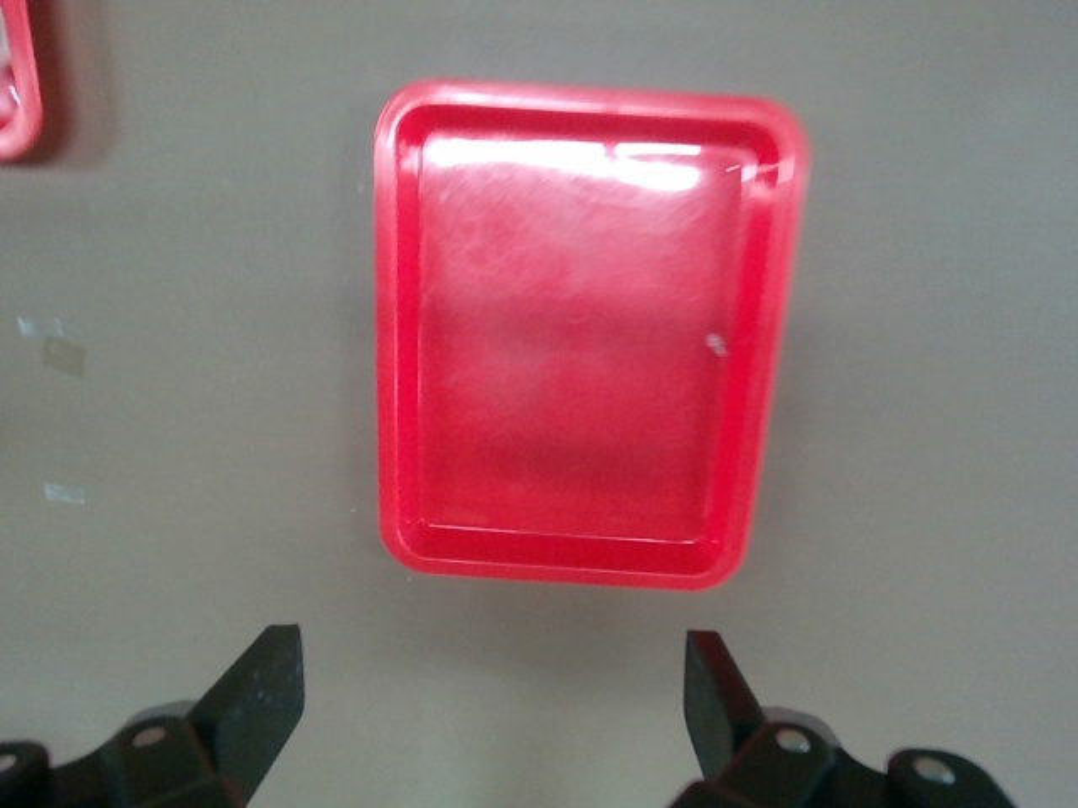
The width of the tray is 26.3 cm.
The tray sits 45.6 cm from the camera.
